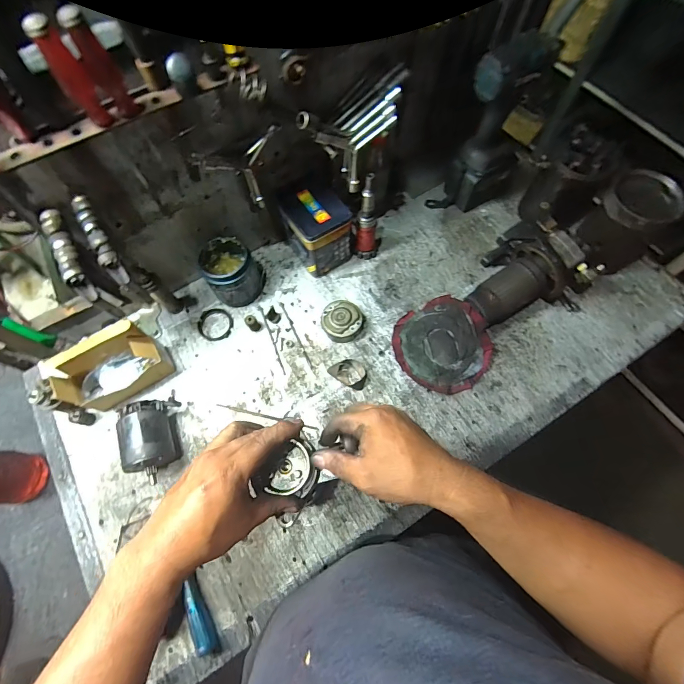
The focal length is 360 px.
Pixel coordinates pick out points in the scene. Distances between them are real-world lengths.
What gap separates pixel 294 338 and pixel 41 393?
403 mm

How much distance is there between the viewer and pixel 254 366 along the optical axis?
2.109ft

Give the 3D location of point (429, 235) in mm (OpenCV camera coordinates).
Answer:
(180, -220, 736)

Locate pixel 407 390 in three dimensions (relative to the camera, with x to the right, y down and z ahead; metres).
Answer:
(0.114, 0.084, 0.621)

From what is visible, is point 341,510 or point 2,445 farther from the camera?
point 2,445

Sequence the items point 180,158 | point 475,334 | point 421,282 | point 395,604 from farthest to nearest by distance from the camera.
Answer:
point 421,282 > point 475,334 > point 180,158 > point 395,604

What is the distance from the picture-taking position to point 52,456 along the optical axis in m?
0.60

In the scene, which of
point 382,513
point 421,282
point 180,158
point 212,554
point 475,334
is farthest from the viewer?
point 421,282

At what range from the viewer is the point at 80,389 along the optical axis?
23.07 inches

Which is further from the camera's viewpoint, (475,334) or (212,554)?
(475,334)

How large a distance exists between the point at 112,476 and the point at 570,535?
630mm

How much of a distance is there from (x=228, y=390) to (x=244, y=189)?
342mm

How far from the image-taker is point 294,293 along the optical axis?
0.69 m

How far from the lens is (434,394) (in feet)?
2.02

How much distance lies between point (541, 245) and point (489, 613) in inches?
20.61

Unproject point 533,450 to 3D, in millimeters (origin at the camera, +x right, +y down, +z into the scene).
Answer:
(1012, 574, 1877)

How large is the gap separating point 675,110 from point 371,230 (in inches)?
47.11

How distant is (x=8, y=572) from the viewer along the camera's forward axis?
0.55 metres

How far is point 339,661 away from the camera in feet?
0.85

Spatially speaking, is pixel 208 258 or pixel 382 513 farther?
pixel 208 258

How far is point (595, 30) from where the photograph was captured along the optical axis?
1056mm

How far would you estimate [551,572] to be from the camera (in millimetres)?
313

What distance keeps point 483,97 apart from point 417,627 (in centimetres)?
66.2
